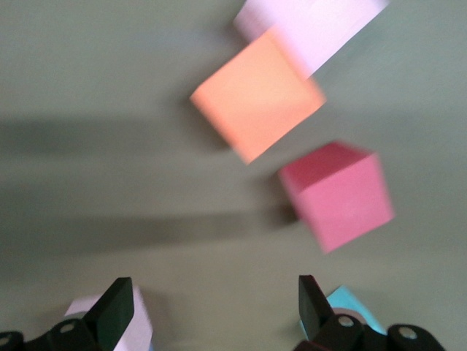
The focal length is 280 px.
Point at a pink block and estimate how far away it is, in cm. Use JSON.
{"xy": [334, 186], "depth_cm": 20.8}
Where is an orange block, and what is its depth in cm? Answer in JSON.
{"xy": [260, 95], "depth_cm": 18.2}
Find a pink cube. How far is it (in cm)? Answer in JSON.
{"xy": [136, 336], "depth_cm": 25.3}
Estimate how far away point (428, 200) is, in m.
0.29
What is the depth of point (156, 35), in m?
0.21
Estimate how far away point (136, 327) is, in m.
0.26
